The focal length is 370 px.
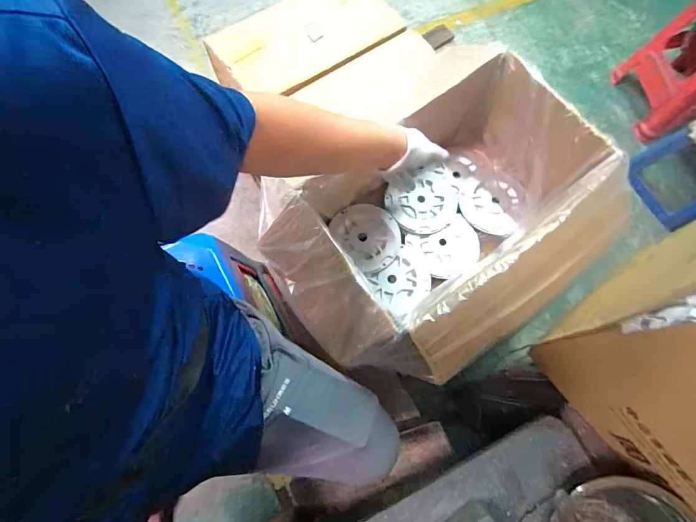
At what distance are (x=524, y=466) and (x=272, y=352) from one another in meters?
0.40

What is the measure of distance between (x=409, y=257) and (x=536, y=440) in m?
0.35

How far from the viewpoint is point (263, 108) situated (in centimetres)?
38.1

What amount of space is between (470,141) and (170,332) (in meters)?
0.67

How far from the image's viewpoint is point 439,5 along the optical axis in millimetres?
1626

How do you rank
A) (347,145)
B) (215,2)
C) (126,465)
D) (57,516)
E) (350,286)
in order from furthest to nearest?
1. (215,2)
2. (350,286)
3. (347,145)
4. (126,465)
5. (57,516)

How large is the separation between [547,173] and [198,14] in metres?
1.77

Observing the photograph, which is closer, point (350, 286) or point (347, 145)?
point (347, 145)

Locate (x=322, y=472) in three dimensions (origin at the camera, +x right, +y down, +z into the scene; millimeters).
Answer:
(-37, 302, 522)

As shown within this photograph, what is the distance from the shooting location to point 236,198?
4.438 feet

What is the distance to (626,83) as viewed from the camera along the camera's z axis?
1.49 meters

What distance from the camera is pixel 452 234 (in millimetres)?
700

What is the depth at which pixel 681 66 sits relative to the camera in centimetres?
136.0

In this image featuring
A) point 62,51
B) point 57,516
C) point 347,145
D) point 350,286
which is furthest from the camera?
point 350,286

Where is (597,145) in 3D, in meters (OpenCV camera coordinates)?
(0.385, -0.178, 0.563)

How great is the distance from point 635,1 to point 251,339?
2158 millimetres

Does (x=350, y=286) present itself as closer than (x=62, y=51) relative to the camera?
No

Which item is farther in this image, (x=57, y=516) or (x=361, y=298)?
(x=361, y=298)

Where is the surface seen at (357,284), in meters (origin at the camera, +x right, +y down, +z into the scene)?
(0.012, 0.032, 0.496)

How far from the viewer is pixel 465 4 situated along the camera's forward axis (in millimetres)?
1639

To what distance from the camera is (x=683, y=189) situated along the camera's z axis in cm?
127.2

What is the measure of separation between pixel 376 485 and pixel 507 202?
696 millimetres

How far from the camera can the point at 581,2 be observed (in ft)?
5.18
